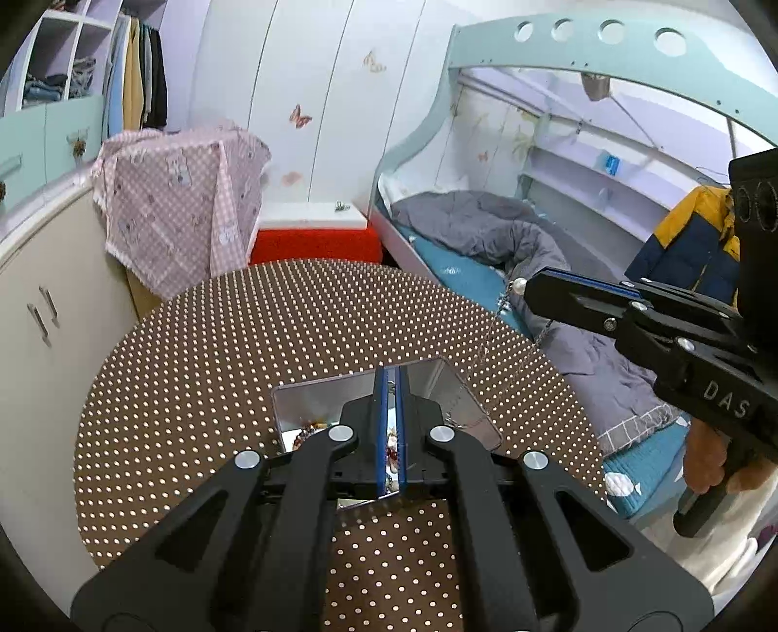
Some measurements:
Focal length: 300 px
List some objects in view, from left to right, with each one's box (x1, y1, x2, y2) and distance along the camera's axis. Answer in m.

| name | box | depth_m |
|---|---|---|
| pink checkered cloth | [91, 128, 271, 299] | 0.750 |
| gray blanket | [392, 192, 679, 456] | 0.576 |
| small blue box | [597, 151, 620, 176] | 1.295 |

